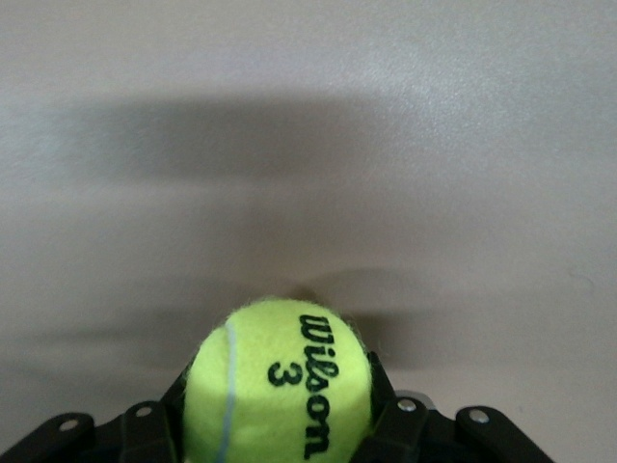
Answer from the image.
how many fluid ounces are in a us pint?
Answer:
16 us fluid ounces
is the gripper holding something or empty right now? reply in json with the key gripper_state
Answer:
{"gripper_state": "holding something"}
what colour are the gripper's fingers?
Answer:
the gripper's fingers are black.
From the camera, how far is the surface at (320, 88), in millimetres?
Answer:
135
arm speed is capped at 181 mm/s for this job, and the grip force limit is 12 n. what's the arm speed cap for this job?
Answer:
the arm speed is capped at 181 mm/s.
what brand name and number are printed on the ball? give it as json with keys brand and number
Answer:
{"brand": "Wilson", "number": 3}
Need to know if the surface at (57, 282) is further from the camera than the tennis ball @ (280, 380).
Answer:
yep
